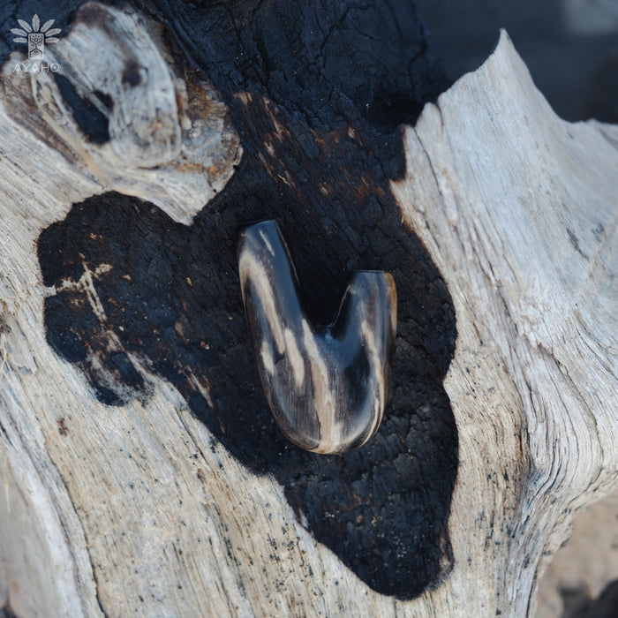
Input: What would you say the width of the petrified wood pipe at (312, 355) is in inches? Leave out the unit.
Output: 1.7
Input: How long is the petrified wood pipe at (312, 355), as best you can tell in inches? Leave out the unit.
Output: 2.7
